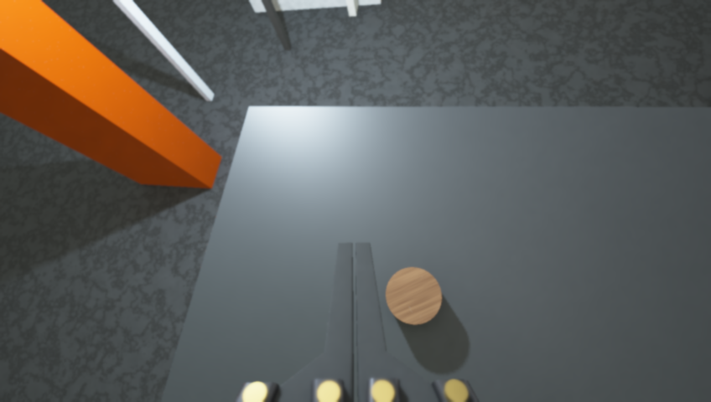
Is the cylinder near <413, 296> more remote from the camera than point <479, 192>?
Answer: No
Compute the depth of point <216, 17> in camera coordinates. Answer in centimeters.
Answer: 205.3cm
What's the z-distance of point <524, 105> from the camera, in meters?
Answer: 1.440m
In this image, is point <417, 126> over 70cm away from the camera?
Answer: No
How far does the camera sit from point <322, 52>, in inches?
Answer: 70.0in
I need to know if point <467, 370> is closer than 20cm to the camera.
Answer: No
